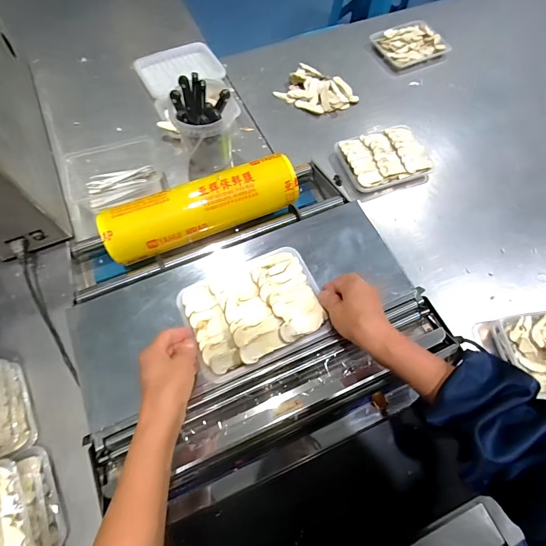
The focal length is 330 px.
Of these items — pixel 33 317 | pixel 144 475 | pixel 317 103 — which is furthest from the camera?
pixel 317 103

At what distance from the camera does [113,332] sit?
0.44 metres

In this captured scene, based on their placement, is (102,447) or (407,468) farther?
(407,468)

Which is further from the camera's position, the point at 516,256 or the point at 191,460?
the point at 516,256

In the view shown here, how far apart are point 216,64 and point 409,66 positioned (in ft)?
1.57

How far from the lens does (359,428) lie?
0.47 meters

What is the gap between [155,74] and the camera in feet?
2.57

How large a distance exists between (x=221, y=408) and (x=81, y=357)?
195 millimetres

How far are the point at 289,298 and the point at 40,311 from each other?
430 mm

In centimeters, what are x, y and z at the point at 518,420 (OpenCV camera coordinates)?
(21.5, 12.9, 29.2)

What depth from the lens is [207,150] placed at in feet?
2.29

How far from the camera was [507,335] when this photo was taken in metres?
0.54

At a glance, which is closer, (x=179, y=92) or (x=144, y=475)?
(x=144, y=475)

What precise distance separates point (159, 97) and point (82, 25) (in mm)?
598

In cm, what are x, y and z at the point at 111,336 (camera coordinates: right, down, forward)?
(-21.2, 8.3, 43.8)

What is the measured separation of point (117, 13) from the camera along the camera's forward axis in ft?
3.65

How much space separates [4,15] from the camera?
0.75m

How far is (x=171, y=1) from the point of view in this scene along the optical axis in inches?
46.56

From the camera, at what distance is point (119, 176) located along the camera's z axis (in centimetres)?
67.7

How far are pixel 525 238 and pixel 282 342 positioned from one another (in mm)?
542

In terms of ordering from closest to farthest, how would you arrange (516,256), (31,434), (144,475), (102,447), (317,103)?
1. (144,475)
2. (102,447)
3. (31,434)
4. (516,256)
5. (317,103)

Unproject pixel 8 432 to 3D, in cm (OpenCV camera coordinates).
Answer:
(-35.6, 21.4, 44.8)

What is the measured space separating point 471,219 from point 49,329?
2.663 ft
